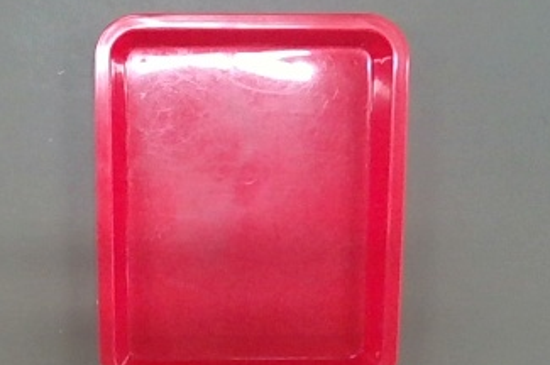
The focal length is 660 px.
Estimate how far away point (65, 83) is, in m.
0.579
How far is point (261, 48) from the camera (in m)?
0.572
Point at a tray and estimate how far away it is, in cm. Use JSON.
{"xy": [253, 129], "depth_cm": 58.1}
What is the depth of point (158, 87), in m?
0.577
